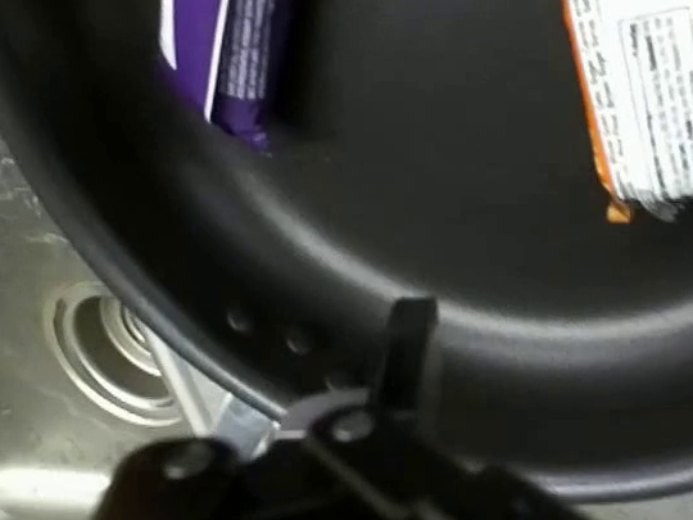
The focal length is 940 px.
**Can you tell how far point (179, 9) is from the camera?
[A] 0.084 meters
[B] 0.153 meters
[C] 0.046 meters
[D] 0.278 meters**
D

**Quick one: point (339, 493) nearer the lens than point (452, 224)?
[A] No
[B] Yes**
B

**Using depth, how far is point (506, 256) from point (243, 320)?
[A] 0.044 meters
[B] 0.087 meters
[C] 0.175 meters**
B

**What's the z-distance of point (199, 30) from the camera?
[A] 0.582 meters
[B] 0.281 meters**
B

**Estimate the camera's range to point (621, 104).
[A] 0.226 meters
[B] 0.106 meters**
A

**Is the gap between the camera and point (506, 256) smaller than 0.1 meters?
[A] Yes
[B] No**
B

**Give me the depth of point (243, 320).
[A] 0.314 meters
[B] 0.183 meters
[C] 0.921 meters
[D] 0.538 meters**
A

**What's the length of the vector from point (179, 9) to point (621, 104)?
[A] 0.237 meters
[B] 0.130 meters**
B

